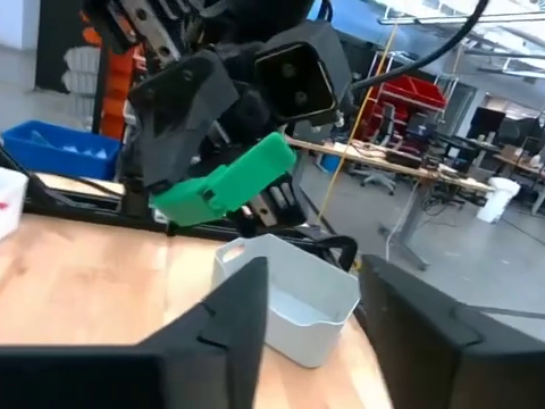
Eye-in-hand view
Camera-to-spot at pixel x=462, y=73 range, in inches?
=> 198.8
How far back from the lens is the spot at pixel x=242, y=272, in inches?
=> 3.6
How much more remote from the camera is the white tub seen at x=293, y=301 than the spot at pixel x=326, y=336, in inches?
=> 5.6
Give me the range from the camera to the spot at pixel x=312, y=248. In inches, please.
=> 29.5
